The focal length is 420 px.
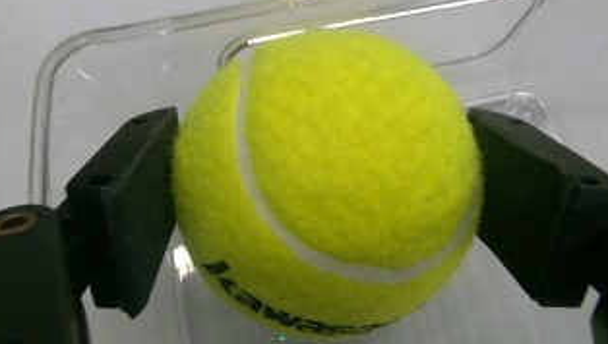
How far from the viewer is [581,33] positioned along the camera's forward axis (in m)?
0.177

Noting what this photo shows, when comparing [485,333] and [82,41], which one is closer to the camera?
[82,41]

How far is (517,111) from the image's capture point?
16.4 cm

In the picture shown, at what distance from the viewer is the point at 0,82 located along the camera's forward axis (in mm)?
172

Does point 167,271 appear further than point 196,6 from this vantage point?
No

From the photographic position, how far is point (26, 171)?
6.24 inches

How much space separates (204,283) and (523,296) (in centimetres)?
10.6

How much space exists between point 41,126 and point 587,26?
8.03 inches

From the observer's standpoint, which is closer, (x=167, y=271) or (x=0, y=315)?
(x=0, y=315)

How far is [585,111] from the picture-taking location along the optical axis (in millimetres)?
165

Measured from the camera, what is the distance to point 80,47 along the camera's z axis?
88 millimetres

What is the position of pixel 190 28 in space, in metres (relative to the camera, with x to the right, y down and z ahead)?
(-0.025, -0.032, 0.092)

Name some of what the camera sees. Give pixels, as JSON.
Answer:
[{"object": "clear tray", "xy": [80, 58]}, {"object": "tennis ball", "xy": [326, 182]}]

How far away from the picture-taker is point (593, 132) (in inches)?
6.38

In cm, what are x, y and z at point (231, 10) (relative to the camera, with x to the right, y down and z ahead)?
(-1.6, -3.6, 9.3)

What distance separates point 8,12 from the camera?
0.184 meters

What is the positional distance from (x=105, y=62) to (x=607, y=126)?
0.176 m

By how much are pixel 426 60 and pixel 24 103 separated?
0.542 feet
